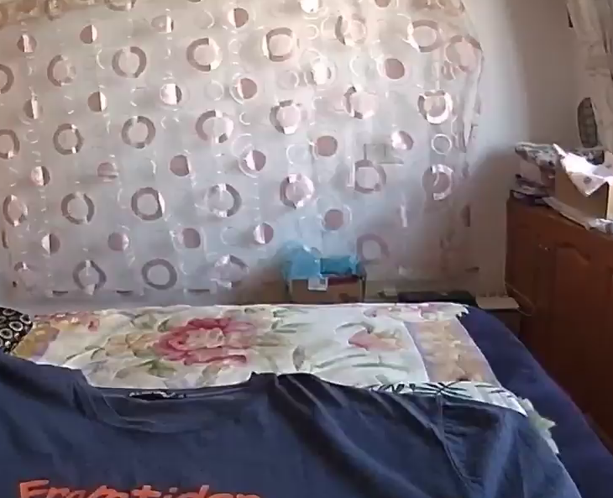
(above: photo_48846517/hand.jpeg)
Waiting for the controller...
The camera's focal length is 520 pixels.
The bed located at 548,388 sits 1.0 m from the camera.
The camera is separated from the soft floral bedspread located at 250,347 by 1.2 m.
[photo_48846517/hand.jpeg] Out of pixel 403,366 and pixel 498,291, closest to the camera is pixel 403,366.
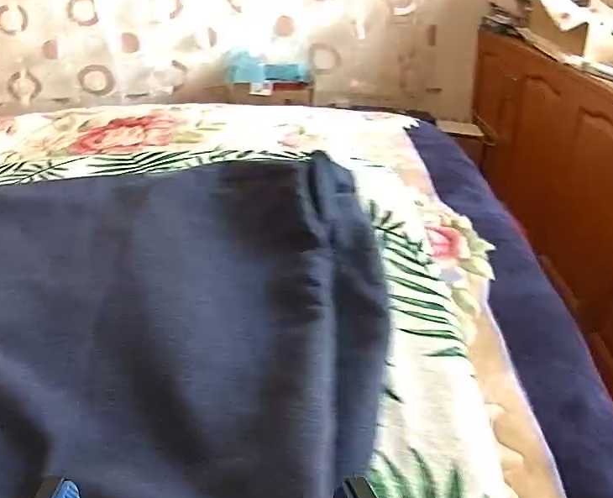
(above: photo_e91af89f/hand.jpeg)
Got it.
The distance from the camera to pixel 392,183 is 0.4 m.
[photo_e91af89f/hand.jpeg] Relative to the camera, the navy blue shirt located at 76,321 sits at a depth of 0.2 m.
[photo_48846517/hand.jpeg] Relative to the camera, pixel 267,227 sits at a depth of 2.2 m.
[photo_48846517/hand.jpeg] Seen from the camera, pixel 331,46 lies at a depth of 2.0 m.
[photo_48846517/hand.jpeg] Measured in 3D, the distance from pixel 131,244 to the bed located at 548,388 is 1.8 m.
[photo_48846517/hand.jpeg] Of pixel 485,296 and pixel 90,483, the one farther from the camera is pixel 485,296.
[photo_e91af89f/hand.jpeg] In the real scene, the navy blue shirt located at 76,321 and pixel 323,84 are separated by 2.0 m, point to point.
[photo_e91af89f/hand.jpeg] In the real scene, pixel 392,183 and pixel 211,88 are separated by 1.8 m, point to point.
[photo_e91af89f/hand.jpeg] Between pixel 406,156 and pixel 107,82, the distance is 1.4 m.
